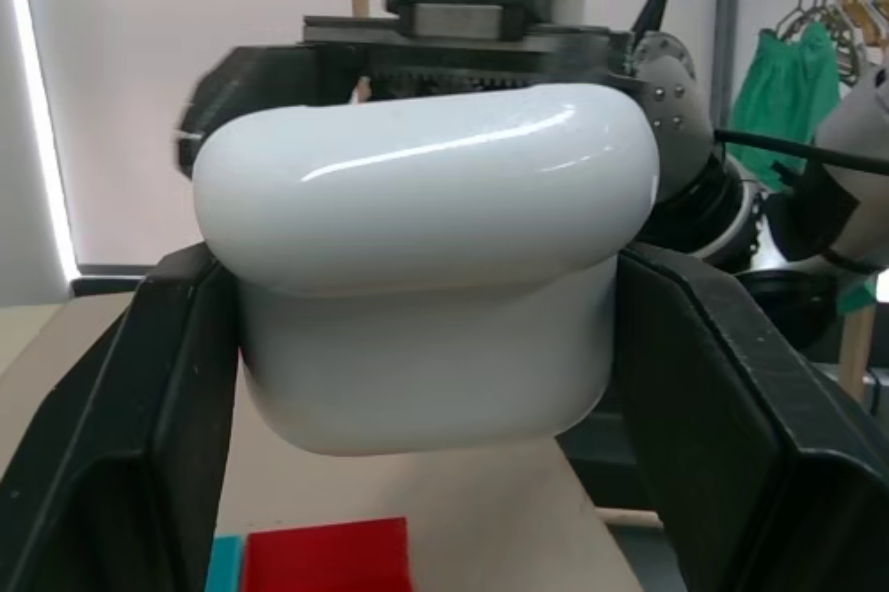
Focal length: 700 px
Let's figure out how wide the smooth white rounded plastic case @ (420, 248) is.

4.5 cm

